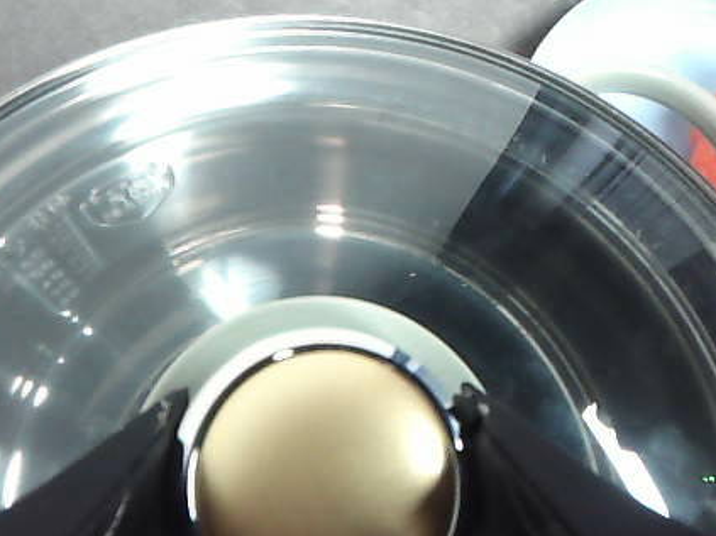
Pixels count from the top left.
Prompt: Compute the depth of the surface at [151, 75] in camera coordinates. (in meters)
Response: 0.20m

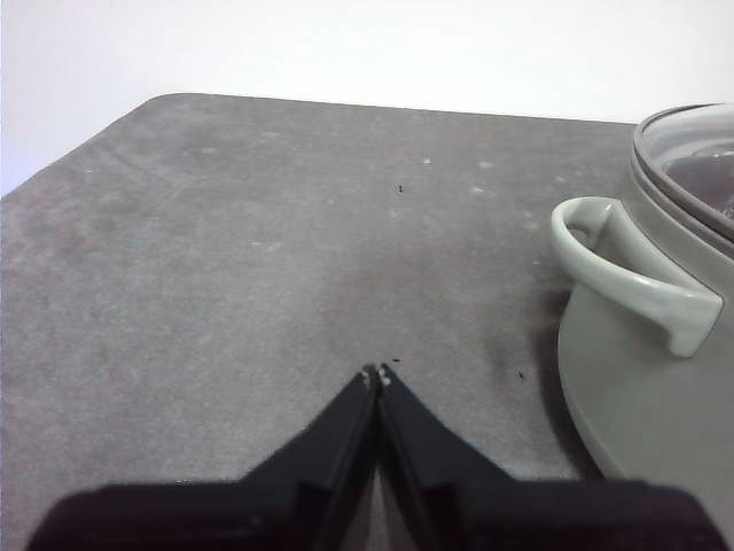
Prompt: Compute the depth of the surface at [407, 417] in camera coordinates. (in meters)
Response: 0.10m

